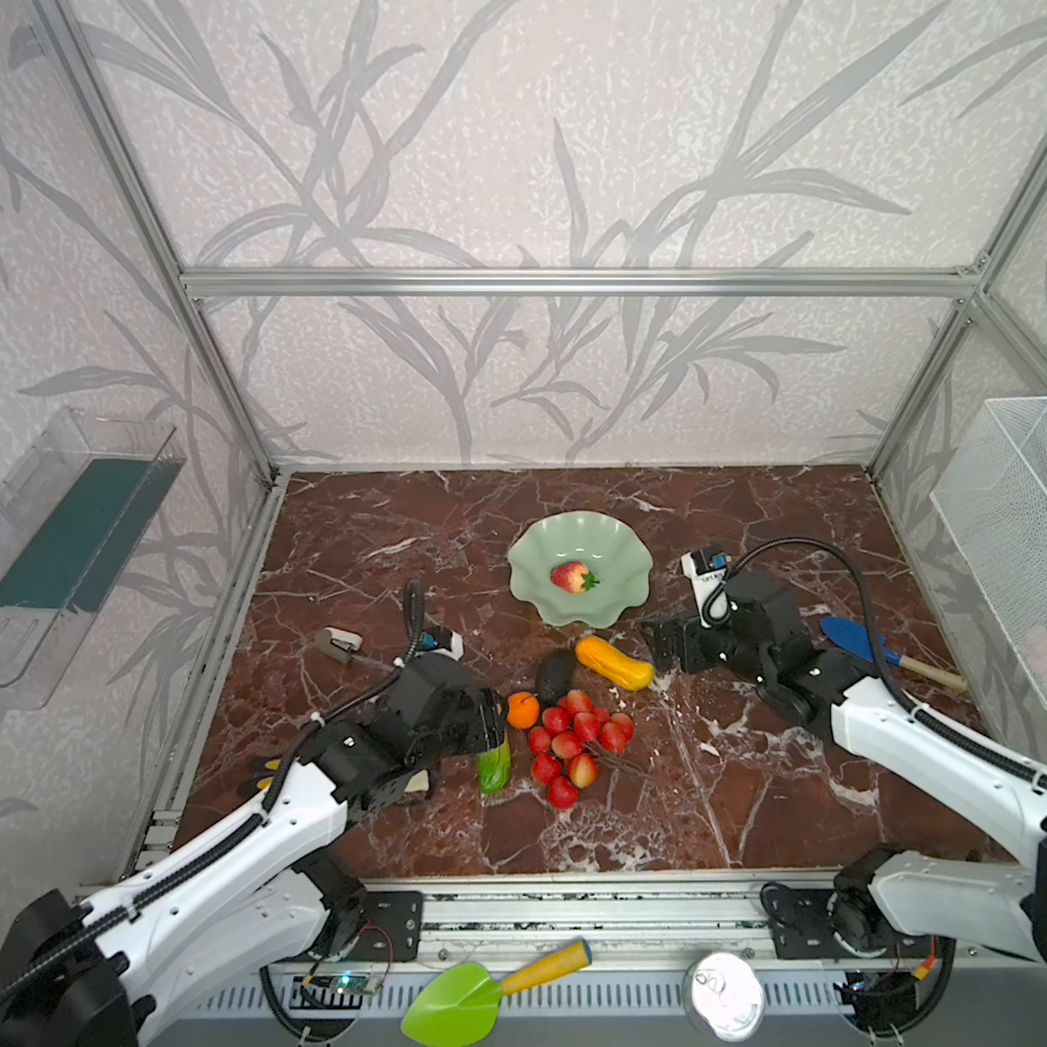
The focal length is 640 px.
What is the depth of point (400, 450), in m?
1.250
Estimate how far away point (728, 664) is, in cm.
72.4
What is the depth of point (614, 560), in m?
1.074
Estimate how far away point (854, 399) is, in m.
1.170
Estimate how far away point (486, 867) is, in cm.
80.0
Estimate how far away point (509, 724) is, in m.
0.895
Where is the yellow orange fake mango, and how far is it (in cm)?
(633, 675), 92.4 cm
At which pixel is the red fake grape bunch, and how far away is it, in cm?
(571, 736), 83.8 cm
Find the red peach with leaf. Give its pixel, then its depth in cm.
(575, 578), 103.0 cm
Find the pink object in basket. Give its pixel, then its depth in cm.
(1046, 649), 75.2 cm
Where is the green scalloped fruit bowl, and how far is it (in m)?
(612, 551), 1.083 m
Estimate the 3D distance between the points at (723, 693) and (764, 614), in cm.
35.2
